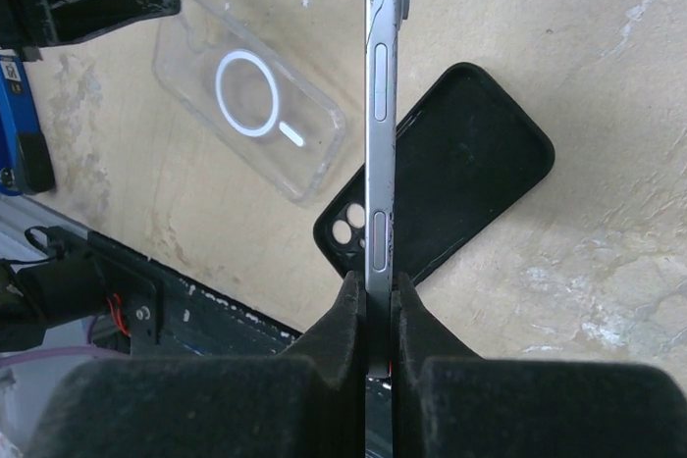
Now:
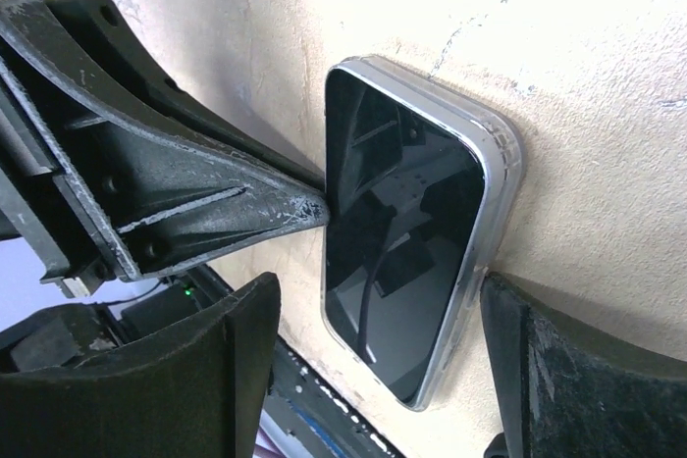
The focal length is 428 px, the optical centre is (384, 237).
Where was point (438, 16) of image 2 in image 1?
out of view
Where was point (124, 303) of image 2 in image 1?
[23, 264]
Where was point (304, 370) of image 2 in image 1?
[192, 288]
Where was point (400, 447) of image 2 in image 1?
[269, 309]
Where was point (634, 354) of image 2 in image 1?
on the gripper
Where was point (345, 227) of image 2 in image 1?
moved
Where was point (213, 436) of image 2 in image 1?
on the gripper
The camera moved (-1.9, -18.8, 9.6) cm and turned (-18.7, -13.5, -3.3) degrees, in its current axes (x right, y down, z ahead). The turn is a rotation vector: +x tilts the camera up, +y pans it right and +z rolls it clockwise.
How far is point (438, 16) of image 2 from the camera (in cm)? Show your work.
Same point in image 1: out of view, so can't triangulate
Depth ≈ 12.2 cm
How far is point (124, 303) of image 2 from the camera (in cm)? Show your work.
Same point in image 1: (23, 264)
Lens distortion: too large to triangulate
Depth ≈ 36.5 cm
